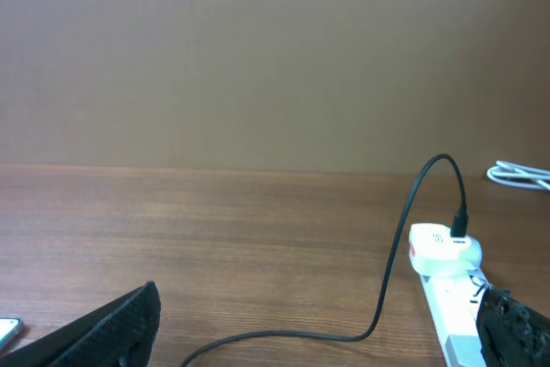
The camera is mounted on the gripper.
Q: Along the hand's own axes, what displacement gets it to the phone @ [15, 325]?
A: left: 27.6 centimetres, down: 17.0 centimetres, forward: 14.3 centimetres
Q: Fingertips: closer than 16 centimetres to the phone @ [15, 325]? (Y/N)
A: N
